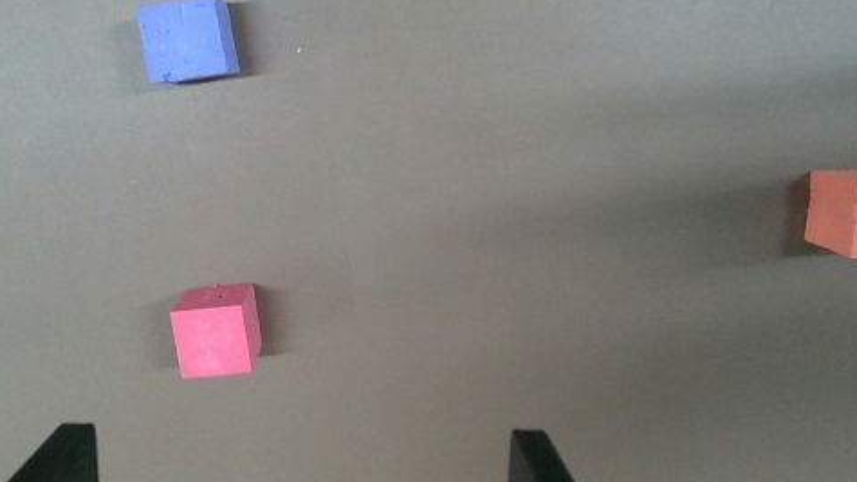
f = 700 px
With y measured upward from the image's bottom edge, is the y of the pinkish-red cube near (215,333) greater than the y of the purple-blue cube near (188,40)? No
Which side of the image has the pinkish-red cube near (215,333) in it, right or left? Left
